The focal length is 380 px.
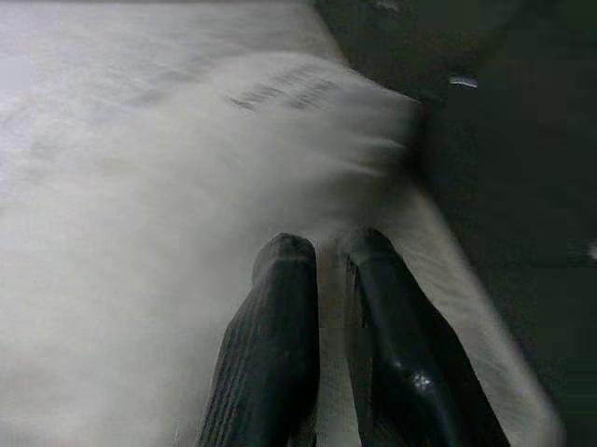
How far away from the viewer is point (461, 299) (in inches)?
17.26

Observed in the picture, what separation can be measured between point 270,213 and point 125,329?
0.457ft

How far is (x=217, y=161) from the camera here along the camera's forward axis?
0.33 metres

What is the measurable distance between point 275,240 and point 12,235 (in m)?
0.28

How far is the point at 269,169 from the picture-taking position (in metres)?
0.34

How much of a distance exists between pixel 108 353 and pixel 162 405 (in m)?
0.05

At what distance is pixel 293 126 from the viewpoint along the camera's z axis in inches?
15.41

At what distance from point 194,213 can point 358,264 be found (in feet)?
0.78

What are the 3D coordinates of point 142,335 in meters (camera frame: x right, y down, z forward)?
(-0.100, 0.071, 0.235)

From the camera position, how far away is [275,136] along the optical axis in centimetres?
37.3

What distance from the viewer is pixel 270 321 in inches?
2.46

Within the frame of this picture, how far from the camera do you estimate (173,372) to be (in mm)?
228

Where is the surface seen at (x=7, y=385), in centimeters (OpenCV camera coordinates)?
(-18.1, 10.0, 23.2)

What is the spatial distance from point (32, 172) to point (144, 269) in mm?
190

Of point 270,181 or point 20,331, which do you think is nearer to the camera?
point 20,331

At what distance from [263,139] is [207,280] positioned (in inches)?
6.28

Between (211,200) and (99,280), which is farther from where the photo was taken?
(211,200)

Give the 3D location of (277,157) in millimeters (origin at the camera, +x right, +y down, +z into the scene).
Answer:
(-24, -60, 356)

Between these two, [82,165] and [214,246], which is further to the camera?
[82,165]

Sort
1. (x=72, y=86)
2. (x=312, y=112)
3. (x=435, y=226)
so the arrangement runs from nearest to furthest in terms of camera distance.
(x=312, y=112)
(x=435, y=226)
(x=72, y=86)

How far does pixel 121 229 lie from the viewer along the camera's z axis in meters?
0.28

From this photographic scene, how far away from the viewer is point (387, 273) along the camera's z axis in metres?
0.07

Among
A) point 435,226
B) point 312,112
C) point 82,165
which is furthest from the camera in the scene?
point 435,226
